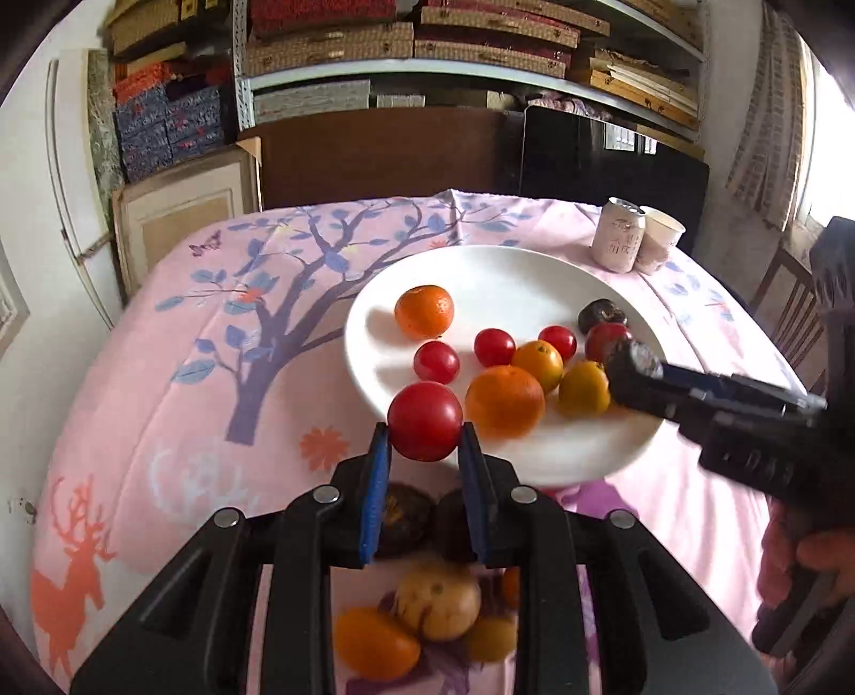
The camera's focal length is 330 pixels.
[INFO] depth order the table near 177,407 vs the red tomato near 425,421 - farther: table
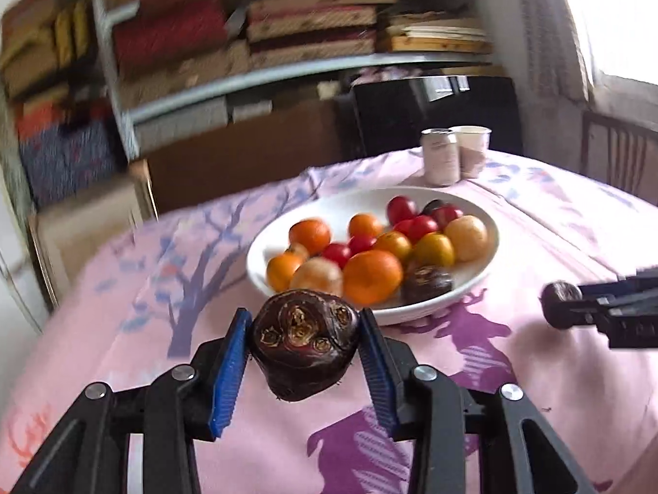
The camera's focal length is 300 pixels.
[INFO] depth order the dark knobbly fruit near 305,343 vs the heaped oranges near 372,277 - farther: heaped oranges
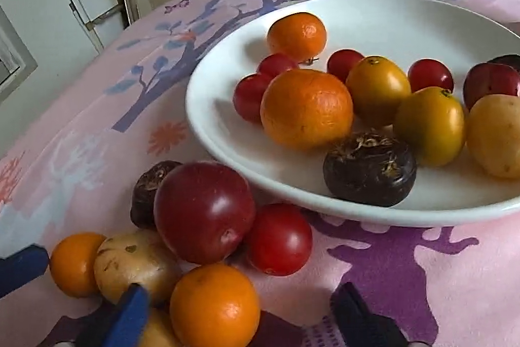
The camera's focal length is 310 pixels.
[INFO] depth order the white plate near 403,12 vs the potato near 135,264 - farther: white plate
